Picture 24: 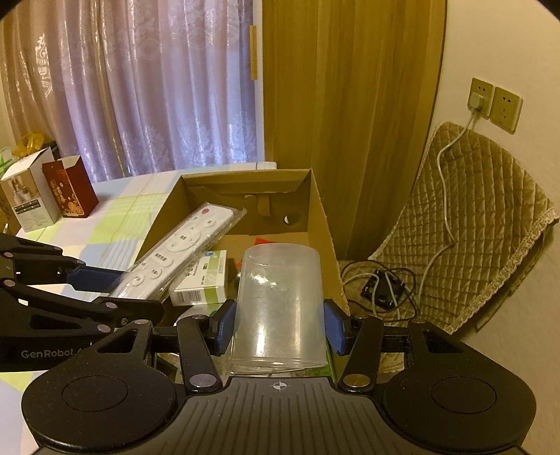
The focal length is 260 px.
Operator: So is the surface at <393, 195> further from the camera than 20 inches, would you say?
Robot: yes
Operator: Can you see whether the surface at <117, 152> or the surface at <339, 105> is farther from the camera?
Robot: the surface at <117, 152>
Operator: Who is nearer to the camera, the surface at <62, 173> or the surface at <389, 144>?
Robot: the surface at <62, 173>
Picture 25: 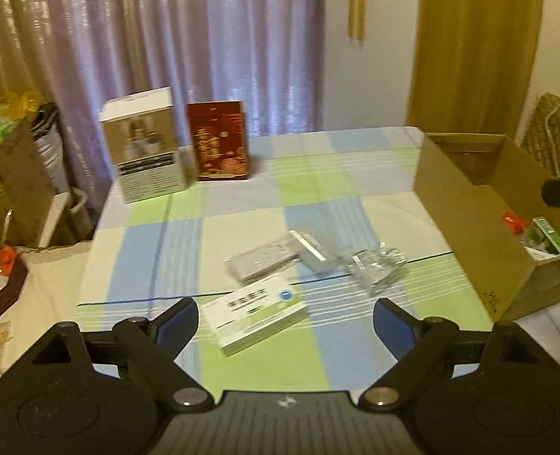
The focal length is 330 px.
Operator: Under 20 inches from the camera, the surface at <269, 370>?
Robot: yes
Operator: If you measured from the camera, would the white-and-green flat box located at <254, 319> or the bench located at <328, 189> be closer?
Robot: the white-and-green flat box
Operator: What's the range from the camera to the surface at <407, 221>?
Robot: 21.6 inches
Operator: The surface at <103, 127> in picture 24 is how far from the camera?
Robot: 46.6 inches
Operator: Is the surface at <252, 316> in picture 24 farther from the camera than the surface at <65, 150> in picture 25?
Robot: no
